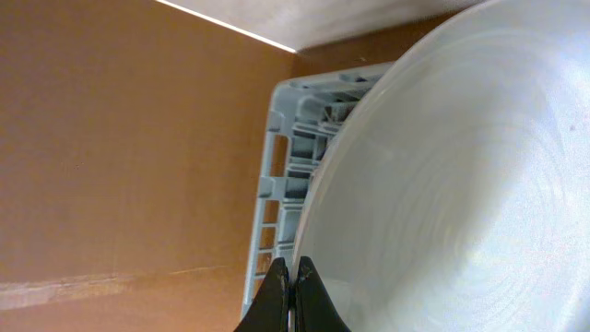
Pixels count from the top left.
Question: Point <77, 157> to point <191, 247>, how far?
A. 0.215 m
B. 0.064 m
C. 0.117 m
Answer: A

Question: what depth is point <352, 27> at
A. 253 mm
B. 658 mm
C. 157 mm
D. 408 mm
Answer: D

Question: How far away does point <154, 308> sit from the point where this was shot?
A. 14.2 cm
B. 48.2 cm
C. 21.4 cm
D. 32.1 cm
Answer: B

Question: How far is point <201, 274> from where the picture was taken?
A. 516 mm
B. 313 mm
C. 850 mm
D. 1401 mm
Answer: A

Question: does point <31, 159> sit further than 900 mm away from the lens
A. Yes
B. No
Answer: B

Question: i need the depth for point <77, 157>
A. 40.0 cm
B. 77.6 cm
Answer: A

